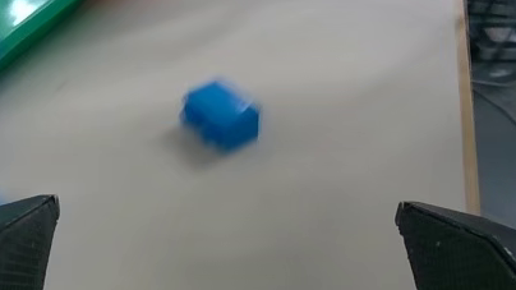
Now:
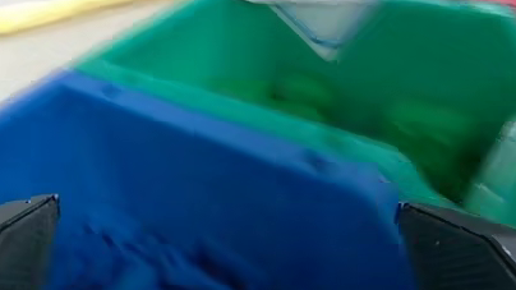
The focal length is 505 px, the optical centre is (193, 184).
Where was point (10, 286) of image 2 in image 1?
on the gripper
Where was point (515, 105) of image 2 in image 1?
out of view
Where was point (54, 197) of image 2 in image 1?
on the gripper
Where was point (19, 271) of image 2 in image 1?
on the gripper
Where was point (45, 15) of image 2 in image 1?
out of view
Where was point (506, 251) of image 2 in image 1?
on the gripper
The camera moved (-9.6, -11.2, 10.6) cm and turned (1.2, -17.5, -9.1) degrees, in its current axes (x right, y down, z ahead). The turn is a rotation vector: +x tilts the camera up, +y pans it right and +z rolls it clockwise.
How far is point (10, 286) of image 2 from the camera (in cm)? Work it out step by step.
Match in image 1: it moves with the camera, so can't triangulate
Depth by eye ≈ 7.5 cm
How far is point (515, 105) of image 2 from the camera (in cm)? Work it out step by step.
Match in image 1: out of view, so can't triangulate
Depth by eye ≈ 21.1 cm
